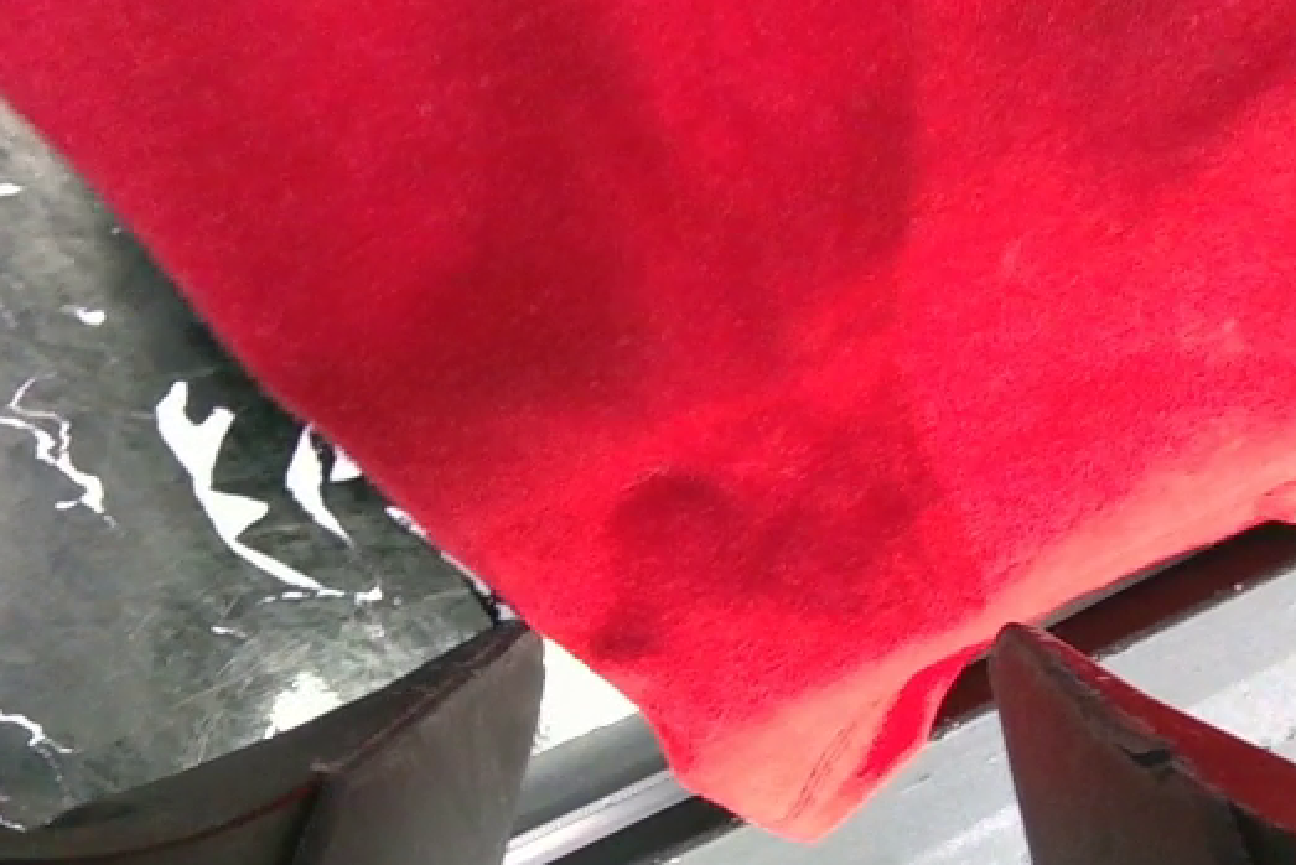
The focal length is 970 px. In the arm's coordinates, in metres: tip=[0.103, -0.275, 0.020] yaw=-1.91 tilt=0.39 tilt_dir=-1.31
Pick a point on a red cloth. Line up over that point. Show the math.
Red cloth: pixel (809, 298)
Going straight down, the gripper lands at: (759, 644)
Error right in the picture ≈ 0.009 m
Error up in the picture ≈ 0.053 m
Picture right, in the arm's axes = (cos(yaw), sin(yaw)) = (cos(-1.91), sin(-1.91)) = (-0.333, -0.943)
Picture up, in the arm's axes = (-sin(yaw), cos(yaw)) = (0.943, -0.333)
Move = error right · picture right + error up · picture up = 0.009 · (-0.333, -0.943) + 0.053 · (0.943, -0.333) = (0.047, -0.026) m
Target = tip + move = (0.103, -0.275) + (0.047, -0.026) = (0.150, -0.301) m
Length of the move = √(0.047² + (-0.026)²) = 0.054 m
Lined up already (within 0.02 m)? 0.054 ≥ 0.02, so no
